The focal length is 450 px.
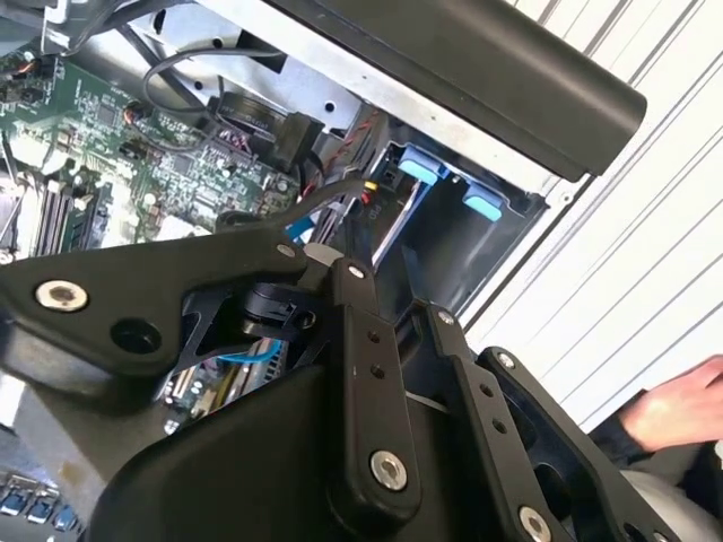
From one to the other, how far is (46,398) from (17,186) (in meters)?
0.358

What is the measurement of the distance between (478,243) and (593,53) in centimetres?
16.9

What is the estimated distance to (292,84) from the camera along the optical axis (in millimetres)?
222

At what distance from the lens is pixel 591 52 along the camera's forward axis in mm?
291

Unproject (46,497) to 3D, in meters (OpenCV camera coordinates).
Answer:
(-0.254, 0.186, 0.359)

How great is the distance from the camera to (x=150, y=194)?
0.337 meters

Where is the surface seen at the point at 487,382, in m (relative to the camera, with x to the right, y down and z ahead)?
(0.028, 0.025, 0.099)

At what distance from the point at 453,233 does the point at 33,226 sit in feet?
1.086

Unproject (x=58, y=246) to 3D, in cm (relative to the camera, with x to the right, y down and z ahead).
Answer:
(-23.5, -1.7, 34.5)

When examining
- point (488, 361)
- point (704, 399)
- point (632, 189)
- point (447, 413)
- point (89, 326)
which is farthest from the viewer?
point (704, 399)

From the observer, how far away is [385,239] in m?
0.204

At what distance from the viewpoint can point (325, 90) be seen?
0.223 m

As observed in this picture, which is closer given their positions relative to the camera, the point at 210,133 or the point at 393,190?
the point at 393,190

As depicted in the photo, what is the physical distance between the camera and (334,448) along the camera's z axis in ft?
0.231

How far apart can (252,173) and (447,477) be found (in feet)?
0.936

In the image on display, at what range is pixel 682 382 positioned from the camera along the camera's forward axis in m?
0.537

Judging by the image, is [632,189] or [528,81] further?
[632,189]

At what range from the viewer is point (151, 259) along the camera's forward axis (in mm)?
86

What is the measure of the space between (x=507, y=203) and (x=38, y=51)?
318 mm

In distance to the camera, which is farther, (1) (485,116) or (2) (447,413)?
(1) (485,116)

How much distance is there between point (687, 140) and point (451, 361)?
0.313 m

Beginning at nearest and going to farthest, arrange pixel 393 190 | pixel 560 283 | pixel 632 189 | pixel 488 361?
pixel 488 361 < pixel 393 190 < pixel 632 189 < pixel 560 283

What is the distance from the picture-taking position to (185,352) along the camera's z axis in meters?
0.094
